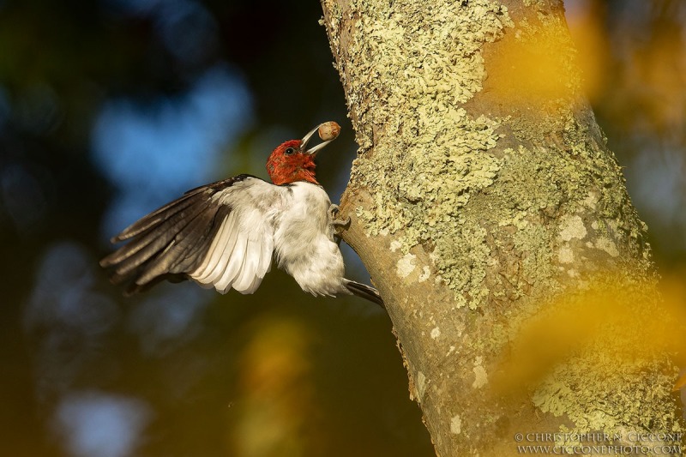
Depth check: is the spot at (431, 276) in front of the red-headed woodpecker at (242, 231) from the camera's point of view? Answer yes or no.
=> Yes.
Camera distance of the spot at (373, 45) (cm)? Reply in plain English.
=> That's 57.5 centimeters.
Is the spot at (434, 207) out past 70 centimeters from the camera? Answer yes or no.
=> No.
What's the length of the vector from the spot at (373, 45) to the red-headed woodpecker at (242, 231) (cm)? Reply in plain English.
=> Around 20.8 centimeters, point to point.
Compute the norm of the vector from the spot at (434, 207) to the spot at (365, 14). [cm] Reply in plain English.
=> 14.6 centimeters
